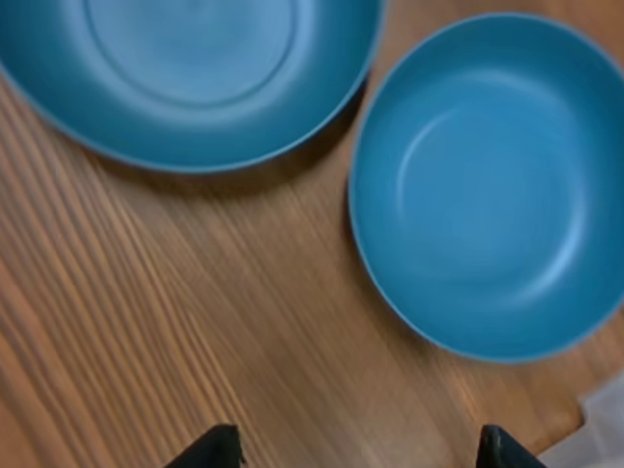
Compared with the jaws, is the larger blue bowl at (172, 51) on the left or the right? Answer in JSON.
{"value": "left"}
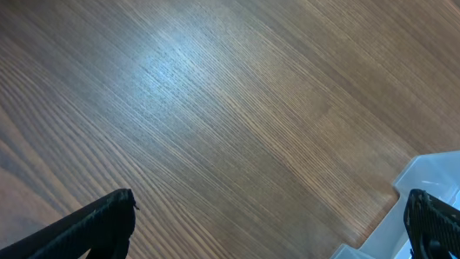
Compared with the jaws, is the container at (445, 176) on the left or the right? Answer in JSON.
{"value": "right"}
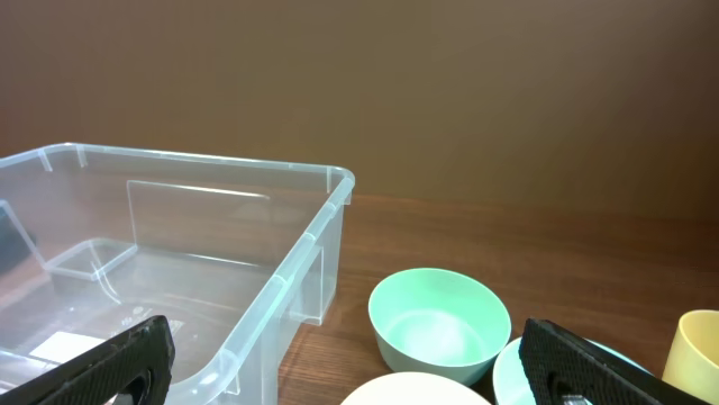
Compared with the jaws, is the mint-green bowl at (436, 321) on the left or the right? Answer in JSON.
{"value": "right"}
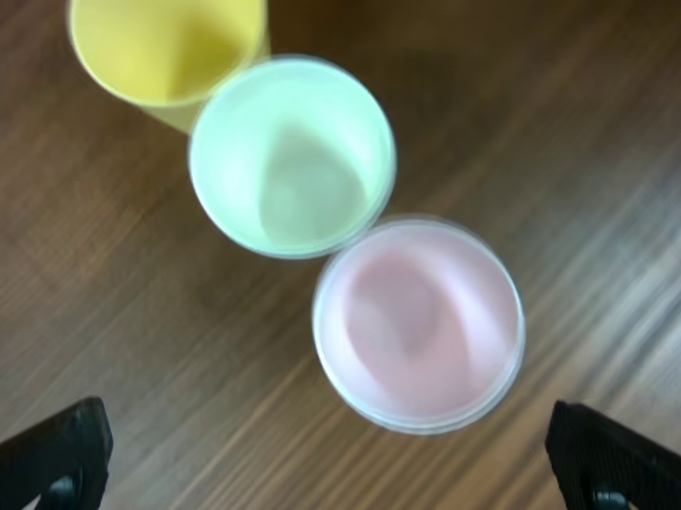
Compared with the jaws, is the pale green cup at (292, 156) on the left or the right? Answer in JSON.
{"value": "left"}
